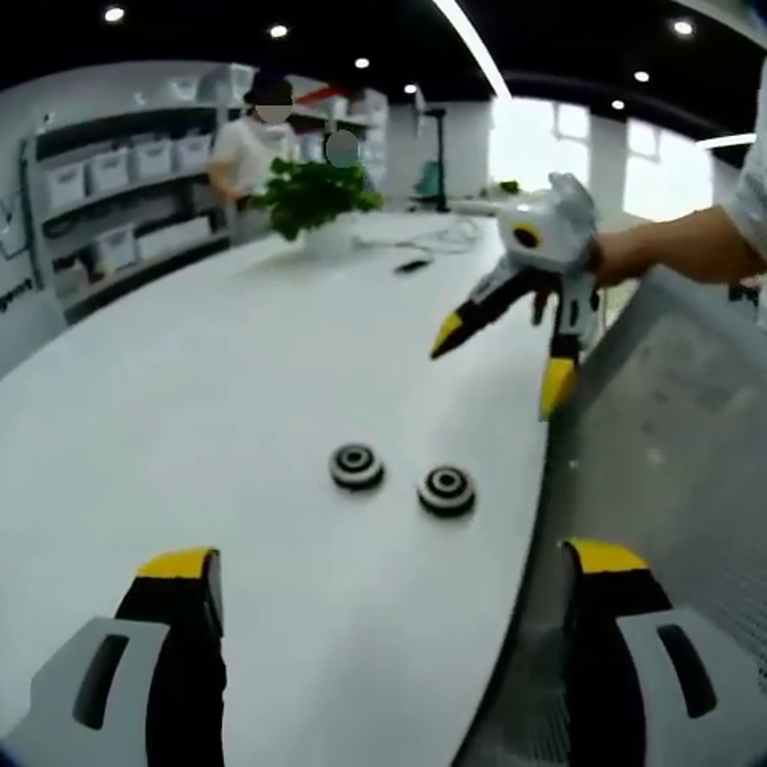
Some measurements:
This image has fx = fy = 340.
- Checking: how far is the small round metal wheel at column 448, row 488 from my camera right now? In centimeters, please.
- ~23.8 cm
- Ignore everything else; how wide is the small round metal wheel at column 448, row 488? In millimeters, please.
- ~41 mm
